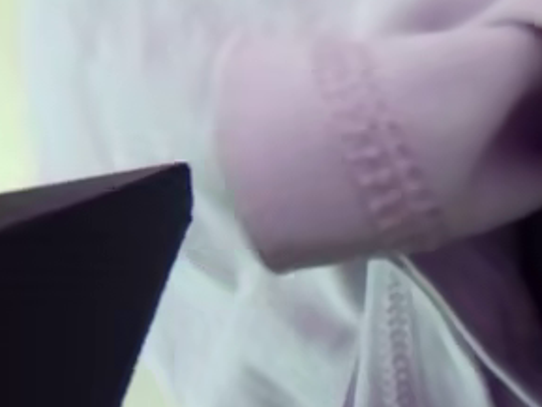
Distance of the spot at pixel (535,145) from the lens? 0.080 m.
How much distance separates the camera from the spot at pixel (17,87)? It's roughly 0.451 m from the lens.
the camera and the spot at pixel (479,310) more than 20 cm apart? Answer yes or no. No
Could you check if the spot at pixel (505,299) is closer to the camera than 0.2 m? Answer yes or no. Yes
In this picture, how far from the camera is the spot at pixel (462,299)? Looks like 0.103 m.
